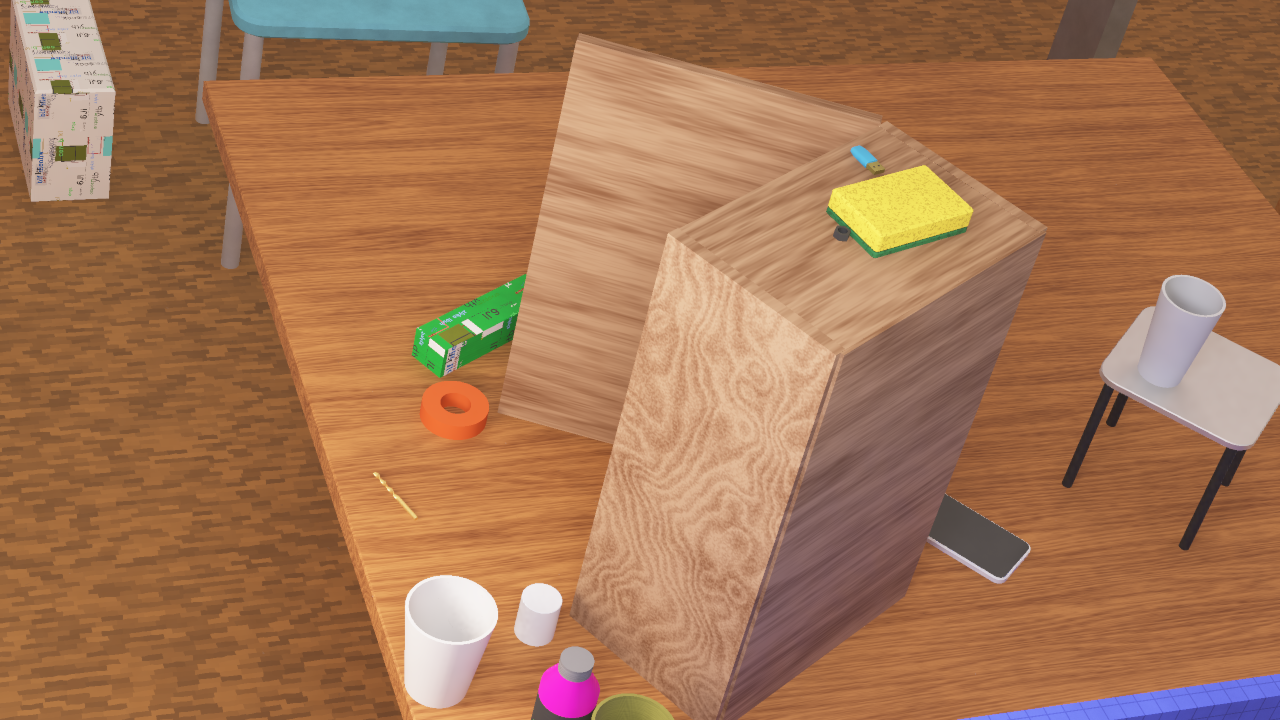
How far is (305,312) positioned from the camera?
2484 mm

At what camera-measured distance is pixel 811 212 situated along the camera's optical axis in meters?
1.993

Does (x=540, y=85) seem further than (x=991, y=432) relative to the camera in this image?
Yes

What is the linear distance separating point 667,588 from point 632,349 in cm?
31.5

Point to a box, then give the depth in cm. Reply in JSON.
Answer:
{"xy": [469, 329], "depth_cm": 245.4}

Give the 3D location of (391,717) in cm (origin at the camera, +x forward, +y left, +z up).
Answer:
(301.0, 32.0, -46.1)

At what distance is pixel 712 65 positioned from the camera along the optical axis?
4.339 m

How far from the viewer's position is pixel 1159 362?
239.1cm

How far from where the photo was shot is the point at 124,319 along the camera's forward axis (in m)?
3.487

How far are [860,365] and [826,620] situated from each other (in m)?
0.387

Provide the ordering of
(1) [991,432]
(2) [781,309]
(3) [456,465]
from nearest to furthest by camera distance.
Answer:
(2) [781,309] → (3) [456,465] → (1) [991,432]

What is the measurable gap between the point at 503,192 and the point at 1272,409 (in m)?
0.900

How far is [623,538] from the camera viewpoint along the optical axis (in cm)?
212.4

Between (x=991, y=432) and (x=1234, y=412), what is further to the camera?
(x=991, y=432)

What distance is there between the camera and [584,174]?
2.215 metres

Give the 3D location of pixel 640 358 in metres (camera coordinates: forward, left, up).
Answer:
(2.013, 0.000, 0.001)

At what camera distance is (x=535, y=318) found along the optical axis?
2333 millimetres

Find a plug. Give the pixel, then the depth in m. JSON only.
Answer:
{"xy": [867, 160], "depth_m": 2.057}

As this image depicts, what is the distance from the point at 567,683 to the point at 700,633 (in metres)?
0.143
